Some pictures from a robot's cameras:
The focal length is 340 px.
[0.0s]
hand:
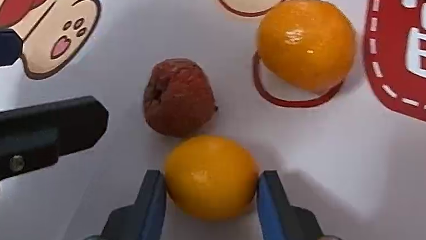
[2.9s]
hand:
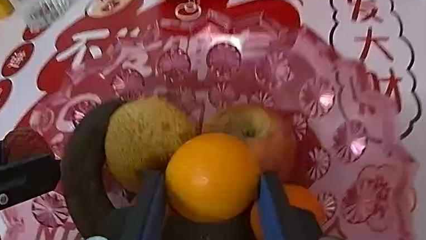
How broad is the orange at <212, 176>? 1.2 inches.
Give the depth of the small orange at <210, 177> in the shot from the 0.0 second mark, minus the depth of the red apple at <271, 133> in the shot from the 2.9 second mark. -3.9 inches.
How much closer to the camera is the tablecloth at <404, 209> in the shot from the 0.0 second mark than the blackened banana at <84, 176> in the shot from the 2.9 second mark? 4.2 inches.
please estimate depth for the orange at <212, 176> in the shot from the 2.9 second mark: 4.3 inches.
